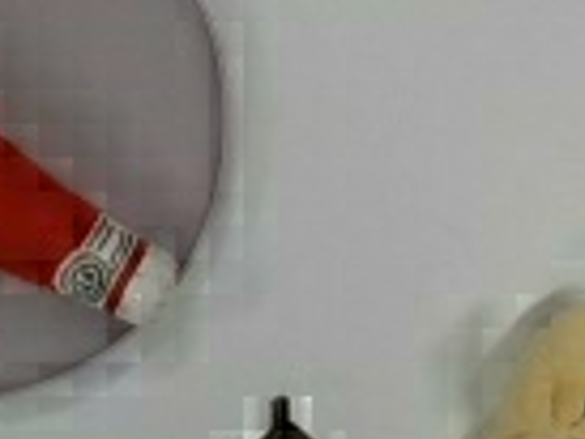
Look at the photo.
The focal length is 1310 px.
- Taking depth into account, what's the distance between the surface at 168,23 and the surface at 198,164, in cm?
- Around 6.4 centimetres, point to point.
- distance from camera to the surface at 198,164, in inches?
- Roughly 23.0 inches from the viewpoint.
